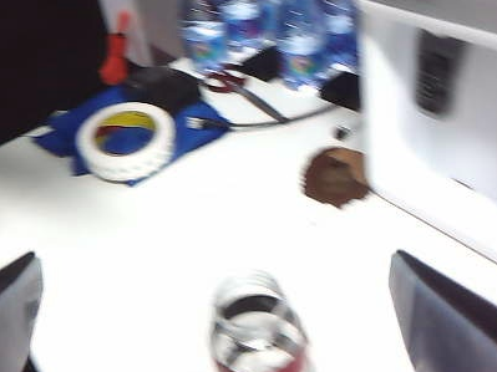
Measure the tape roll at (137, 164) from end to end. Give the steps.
Physical span ≈ 12.1 cm
Edge pixels: (76, 141), (173, 141)
Span in pixels = 173 − 76 = 97 px
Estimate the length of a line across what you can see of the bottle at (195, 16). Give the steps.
Physical span ≈ 5.9 cm
Edge pixels: (180, 18), (218, 14)
Span in pixels = √((218 − 180)² + (18 − 14)²) = 38 px
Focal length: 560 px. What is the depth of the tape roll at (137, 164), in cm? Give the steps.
Depth = focal length × physical span / span in pixels = 560 × 12.1 / 97 = 69.9 cm
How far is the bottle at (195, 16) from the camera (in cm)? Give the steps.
Depth = focal length × physical span / span in pixels = 560 × 5.9 / 38 = 86.9 cm
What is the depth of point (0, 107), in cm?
273.3
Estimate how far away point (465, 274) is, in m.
0.512
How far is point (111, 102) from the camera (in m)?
0.828
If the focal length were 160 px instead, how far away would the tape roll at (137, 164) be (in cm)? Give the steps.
Depth = focal length × physical span / span in pixels = 160 × 12.1 / 97 = 20.0 cm
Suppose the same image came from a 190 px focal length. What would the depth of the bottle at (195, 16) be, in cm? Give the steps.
Depth = focal length × physical span / span in pixels = 190 × 5.9 / 38 = 29.5 cm
